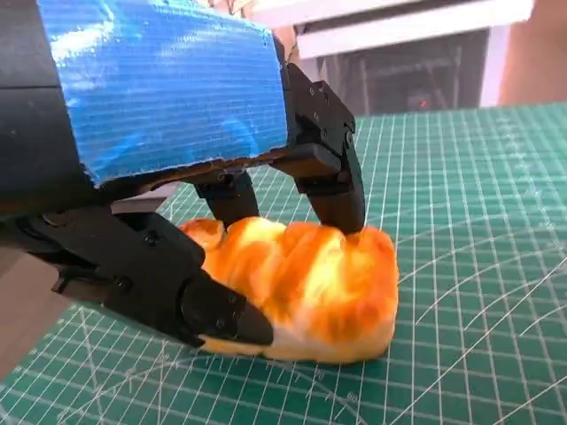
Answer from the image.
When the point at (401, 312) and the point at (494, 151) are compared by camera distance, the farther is the point at (494, 151).
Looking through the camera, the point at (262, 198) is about 265 mm away.
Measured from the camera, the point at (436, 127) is 296 mm away.
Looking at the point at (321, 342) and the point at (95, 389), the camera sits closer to the point at (321, 342).
